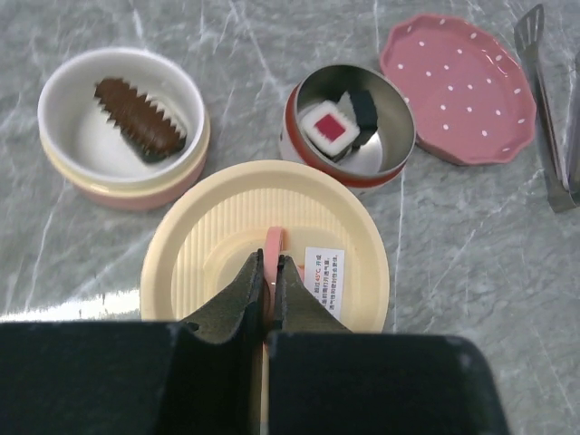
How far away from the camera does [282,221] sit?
0.165m

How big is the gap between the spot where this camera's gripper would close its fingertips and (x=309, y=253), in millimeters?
22

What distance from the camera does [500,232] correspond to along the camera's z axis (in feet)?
1.203

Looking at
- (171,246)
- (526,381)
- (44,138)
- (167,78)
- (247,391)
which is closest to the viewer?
(247,391)

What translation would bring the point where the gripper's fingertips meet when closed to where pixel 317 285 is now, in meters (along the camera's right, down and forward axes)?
(0.019, 0.012, 0.013)

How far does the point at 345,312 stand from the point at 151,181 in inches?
6.19

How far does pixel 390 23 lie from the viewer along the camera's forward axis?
42.4 cm

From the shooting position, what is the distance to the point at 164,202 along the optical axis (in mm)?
276

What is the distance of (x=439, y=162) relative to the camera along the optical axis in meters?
0.375

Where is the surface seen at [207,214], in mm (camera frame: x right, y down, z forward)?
(-35, -2, 156)

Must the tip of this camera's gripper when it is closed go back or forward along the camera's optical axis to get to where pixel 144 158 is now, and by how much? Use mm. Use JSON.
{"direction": "forward", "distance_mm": 118}

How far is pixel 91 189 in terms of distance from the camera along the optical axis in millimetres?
239

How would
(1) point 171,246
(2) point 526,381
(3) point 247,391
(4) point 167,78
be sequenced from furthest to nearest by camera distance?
(2) point 526,381
(4) point 167,78
(1) point 171,246
(3) point 247,391

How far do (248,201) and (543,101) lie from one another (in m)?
0.434

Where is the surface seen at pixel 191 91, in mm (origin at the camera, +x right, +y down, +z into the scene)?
(-73, -96, 265)

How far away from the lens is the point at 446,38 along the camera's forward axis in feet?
1.391

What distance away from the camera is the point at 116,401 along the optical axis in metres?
0.030

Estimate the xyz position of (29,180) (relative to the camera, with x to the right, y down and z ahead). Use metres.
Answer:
(-0.200, -0.030, 0.271)

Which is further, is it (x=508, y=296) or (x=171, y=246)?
(x=508, y=296)

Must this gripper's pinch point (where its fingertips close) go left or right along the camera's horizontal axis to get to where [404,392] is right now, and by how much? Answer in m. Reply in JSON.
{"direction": "right", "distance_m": 0.016}

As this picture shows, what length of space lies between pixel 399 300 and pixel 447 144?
17.7 cm

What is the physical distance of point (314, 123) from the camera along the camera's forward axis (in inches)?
11.17

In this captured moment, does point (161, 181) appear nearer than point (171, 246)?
No

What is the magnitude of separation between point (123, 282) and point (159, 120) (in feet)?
0.401

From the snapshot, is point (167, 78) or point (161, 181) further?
point (167, 78)

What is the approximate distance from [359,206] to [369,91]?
0.182 meters

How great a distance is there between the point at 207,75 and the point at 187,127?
8.9 centimetres
